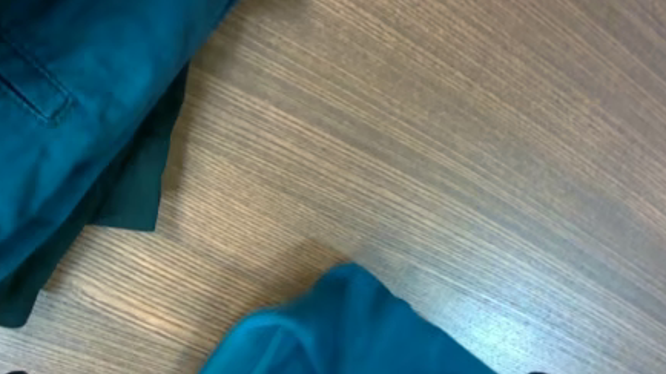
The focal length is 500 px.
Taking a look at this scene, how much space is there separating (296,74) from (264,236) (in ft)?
0.29

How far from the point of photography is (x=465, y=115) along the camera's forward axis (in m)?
0.30

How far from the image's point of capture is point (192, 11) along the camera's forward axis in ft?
0.60

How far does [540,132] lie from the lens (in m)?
0.33

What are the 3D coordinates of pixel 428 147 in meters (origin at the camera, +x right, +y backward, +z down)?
(0.055, -0.299, -0.022)

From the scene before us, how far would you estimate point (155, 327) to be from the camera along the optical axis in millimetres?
254

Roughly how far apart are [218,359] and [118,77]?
0.15m

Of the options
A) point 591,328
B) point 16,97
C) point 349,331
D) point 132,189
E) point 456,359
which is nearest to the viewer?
point 16,97

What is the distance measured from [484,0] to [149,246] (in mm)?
232

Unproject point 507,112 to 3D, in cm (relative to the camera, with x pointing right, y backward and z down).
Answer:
(10.4, -31.5, -4.4)

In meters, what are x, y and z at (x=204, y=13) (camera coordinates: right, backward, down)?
(-0.049, -0.190, -0.066)

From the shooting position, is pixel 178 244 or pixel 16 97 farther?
pixel 178 244

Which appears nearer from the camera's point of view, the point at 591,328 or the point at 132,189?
the point at 132,189

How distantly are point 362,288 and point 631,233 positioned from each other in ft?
0.69

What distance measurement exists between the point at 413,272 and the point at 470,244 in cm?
4.1

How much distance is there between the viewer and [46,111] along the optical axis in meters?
0.16

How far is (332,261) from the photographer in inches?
11.24

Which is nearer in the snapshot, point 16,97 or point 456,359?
point 16,97

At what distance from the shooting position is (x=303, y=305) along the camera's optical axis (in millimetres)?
265

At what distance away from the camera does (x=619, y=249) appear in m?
0.36

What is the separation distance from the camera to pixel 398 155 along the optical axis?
0.960 ft

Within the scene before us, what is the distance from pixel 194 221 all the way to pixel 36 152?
0.10 m

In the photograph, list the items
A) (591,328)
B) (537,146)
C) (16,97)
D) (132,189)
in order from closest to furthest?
(16,97)
(132,189)
(537,146)
(591,328)
